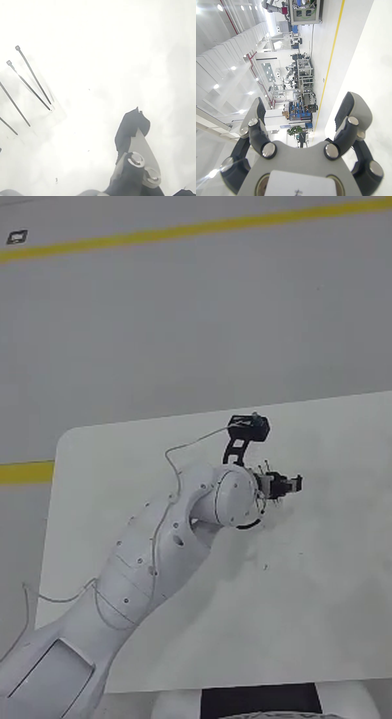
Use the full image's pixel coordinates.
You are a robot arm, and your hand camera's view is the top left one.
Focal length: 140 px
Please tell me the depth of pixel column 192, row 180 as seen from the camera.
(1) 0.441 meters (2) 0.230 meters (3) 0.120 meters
1
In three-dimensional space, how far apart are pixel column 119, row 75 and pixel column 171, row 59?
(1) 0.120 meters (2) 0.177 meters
1
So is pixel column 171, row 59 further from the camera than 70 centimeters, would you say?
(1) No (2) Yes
1
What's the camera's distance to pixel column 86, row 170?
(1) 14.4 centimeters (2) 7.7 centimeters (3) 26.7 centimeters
3
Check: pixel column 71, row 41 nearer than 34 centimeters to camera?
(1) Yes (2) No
1
